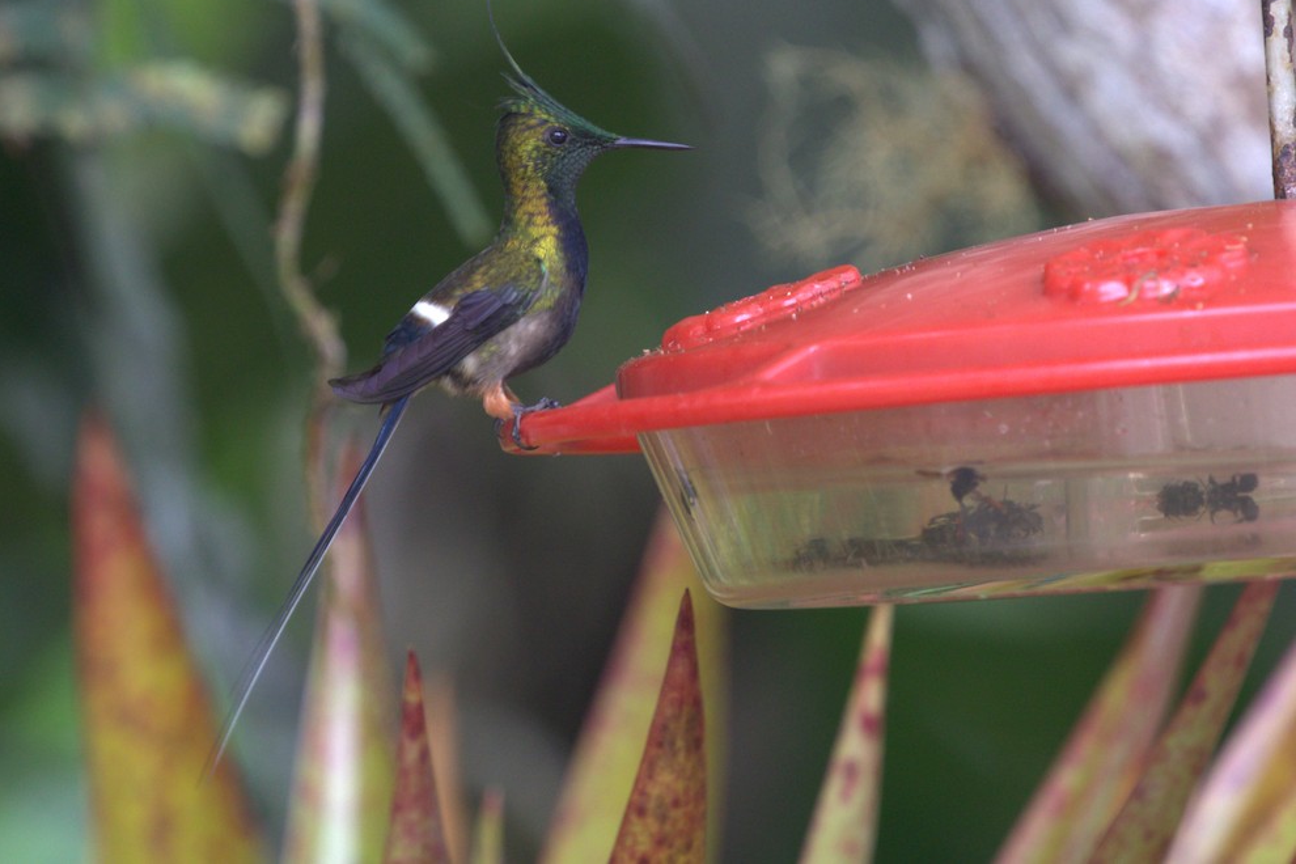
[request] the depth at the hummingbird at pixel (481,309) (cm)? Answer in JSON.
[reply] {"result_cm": 33.8}
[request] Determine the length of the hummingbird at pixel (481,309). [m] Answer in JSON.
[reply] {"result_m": 0.101}
